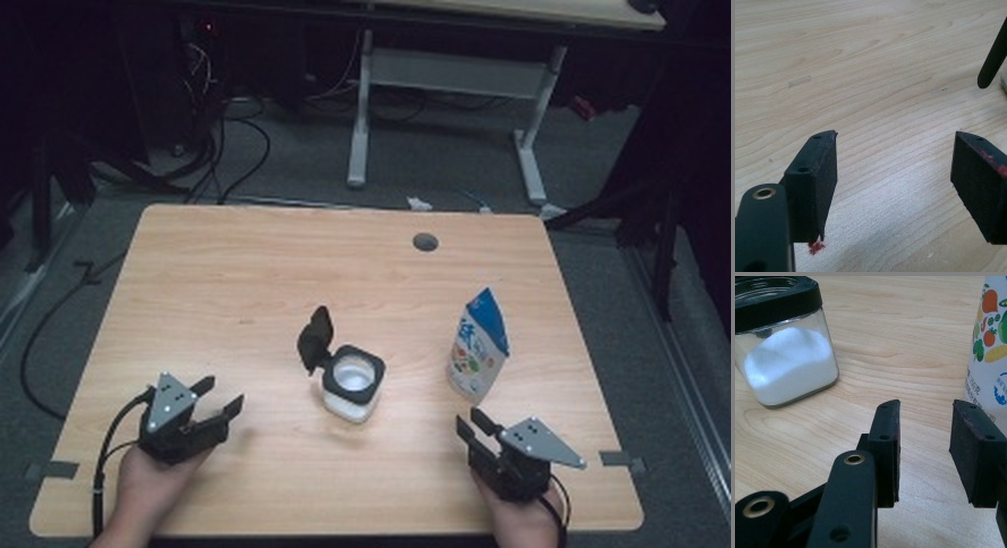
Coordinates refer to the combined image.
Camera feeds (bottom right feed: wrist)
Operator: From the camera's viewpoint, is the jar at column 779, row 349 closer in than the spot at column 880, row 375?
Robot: yes
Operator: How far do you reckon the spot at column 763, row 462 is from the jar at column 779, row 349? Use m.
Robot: 0.079m
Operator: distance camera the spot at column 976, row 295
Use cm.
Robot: 35.1cm
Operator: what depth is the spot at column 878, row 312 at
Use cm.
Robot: 34.1cm
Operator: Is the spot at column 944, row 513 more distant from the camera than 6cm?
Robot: yes
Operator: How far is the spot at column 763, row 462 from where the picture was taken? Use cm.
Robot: 17.2cm
